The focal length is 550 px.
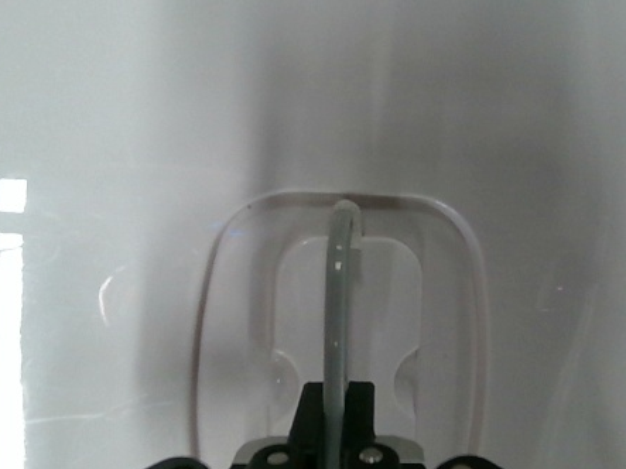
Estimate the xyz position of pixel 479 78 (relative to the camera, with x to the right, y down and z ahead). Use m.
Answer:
(0.065, -0.061, 0.205)

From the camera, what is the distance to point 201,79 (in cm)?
19.9

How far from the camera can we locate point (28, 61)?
18.1 centimetres

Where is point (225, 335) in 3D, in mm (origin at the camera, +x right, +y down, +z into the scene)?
(-32, 38, 211)

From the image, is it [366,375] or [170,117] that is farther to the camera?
[366,375]

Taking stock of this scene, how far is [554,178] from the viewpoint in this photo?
0.210 metres

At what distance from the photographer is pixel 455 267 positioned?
0.724 ft

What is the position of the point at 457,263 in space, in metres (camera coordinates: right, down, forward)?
(0.059, 0.012, 0.220)

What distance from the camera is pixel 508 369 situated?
221mm

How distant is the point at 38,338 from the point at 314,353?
9.4cm

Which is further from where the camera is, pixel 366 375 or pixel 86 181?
pixel 366 375

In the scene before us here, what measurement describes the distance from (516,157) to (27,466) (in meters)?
0.205

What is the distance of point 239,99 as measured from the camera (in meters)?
0.203

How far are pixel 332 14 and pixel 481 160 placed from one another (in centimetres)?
8.0

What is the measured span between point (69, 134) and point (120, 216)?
0.032 m

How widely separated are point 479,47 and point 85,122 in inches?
5.71

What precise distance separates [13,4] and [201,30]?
2.23 inches

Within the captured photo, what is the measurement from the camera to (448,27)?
0.202 meters

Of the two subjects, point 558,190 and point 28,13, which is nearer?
point 28,13

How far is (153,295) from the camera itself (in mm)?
206

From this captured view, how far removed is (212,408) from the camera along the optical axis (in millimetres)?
211
